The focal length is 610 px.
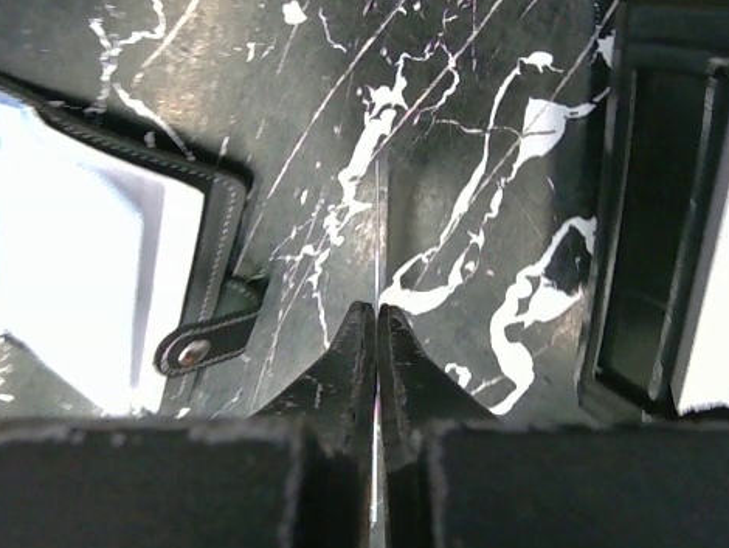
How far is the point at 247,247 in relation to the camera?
8.33 inches

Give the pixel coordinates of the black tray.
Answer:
[652, 238]

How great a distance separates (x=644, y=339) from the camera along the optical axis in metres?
0.163

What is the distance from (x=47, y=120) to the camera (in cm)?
18.6

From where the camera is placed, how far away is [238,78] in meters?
0.183

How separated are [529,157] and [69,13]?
145 millimetres

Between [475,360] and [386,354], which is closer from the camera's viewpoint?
[386,354]

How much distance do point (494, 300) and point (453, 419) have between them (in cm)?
13.4

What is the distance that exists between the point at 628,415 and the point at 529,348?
5.1 cm

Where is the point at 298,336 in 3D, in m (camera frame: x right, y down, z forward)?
(-0.024, 0.023, 0.228)

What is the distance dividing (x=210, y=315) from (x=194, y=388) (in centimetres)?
4.8

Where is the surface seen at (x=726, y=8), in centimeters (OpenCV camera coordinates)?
(7.1, -5.2, 11.4)

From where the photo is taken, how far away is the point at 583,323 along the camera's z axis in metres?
0.179

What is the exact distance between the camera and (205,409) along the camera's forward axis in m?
0.252

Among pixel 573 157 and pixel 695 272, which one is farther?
pixel 573 157

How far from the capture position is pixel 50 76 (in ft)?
0.623

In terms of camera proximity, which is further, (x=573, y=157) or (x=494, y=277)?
(x=494, y=277)

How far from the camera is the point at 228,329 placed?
204 millimetres
